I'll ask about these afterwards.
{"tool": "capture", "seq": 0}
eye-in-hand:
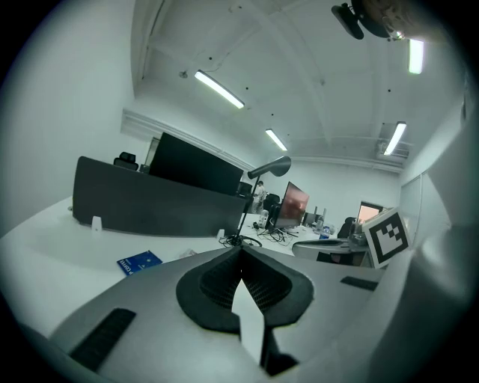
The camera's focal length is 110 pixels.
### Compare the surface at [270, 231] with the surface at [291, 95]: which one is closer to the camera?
the surface at [270, 231]

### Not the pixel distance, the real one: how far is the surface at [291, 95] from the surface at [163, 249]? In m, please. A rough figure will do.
around 3.34 meters

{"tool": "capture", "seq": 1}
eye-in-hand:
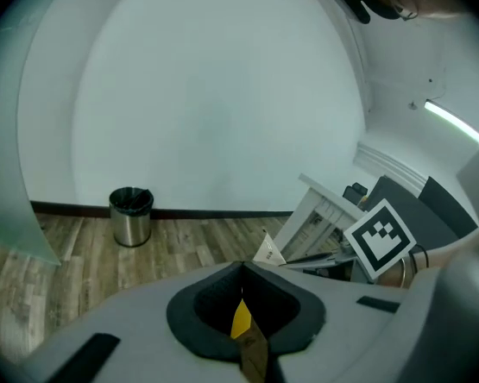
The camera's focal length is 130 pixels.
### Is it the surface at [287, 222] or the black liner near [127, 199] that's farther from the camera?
the black liner near [127, 199]

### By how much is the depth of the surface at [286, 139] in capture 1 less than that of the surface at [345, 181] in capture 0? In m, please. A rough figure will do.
1.73 meters

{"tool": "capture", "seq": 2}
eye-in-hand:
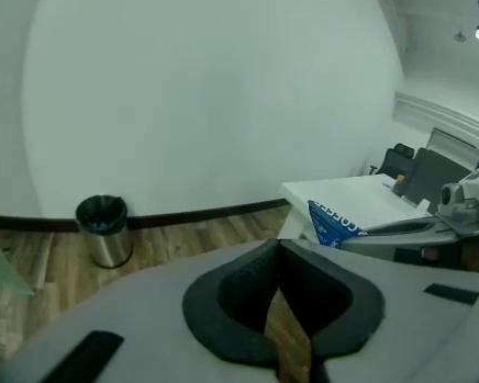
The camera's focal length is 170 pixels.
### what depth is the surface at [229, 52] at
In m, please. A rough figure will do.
around 0.69 meters

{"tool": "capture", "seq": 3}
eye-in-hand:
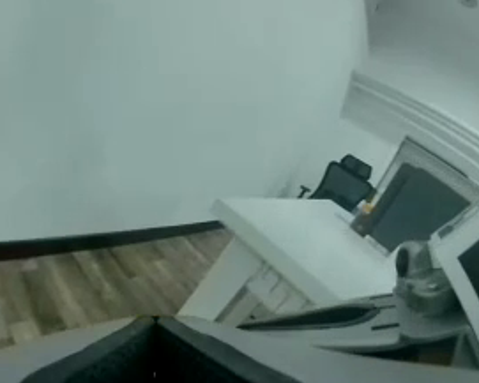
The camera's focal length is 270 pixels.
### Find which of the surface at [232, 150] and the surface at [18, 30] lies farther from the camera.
the surface at [232, 150]

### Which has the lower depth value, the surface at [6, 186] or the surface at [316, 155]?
the surface at [6, 186]

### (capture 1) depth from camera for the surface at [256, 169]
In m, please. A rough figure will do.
around 1.22 meters

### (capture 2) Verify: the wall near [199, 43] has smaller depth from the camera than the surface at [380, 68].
yes

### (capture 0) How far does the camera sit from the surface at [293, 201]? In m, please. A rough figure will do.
around 0.91 meters

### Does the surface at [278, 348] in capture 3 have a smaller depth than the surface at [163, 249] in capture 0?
yes

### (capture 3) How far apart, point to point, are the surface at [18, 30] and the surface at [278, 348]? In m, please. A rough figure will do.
around 0.85 meters

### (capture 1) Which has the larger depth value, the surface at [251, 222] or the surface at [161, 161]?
the surface at [251, 222]

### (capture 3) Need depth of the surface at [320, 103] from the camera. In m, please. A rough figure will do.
around 2.73 meters

